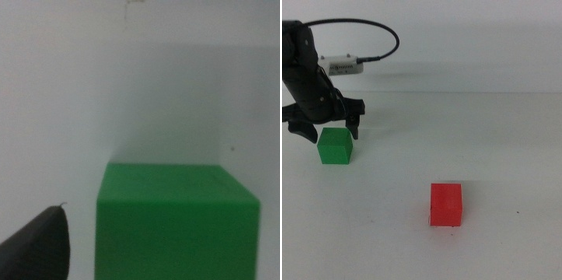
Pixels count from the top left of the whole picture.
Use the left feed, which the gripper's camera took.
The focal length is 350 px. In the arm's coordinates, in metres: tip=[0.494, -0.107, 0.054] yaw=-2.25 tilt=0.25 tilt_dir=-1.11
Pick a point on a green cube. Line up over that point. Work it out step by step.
Green cube: at (177, 222)
Where the gripper would land: (178, 226)
Gap right in the image ≈ -0.001 m
Gap up in the image ≈ 0.004 m
Image right, in the arm's axes = (cos(yaw), sin(yaw)) = (cos(-2.25), sin(-2.25)) = (-0.628, -0.778)
Image up, in the arm's axes = (-sin(yaw), cos(yaw)) = (0.778, -0.628)
Move = gap right × image right + gap up × image up = -0.001 × (-0.628, -0.778) + 0.004 × (0.778, -0.628) = (0.004, -0.002) m
Goal = tip + move = (0.494, -0.107) + (0.004, -0.002) = (0.498, -0.109) m
Length of the move = √(0.004² + (-0.002)²) = 0.004 m
Lined up already (within 0.02 m)? 0.004 < 0.02, so yes
